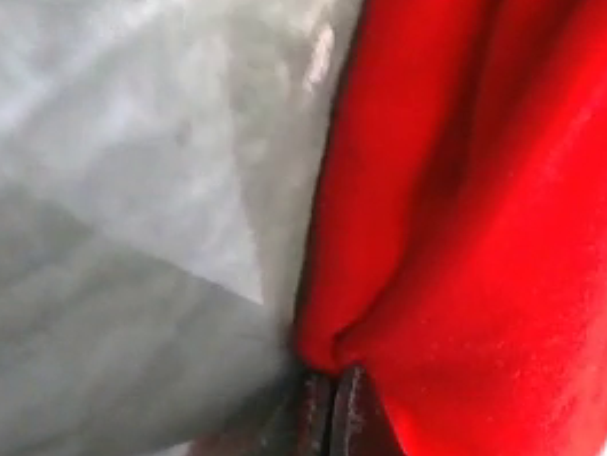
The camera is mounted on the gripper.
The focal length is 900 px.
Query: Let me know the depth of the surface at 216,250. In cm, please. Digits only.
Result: 11.0
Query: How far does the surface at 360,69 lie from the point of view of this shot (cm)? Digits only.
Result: 11.4
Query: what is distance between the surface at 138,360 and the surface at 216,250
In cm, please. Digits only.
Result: 1.6
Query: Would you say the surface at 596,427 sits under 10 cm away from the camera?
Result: nope
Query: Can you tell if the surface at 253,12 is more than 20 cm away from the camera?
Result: nope
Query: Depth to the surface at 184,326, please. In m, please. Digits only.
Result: 0.112
